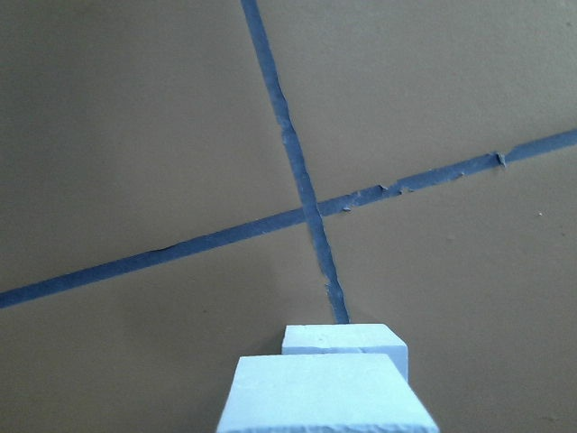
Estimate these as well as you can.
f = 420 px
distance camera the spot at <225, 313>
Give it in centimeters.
26.4 cm
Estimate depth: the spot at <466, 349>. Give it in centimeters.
26.1 cm
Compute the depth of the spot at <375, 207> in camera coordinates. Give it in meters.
0.269 m
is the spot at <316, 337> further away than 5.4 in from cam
yes
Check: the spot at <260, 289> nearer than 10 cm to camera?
no
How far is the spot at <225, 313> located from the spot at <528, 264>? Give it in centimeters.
19.4 cm
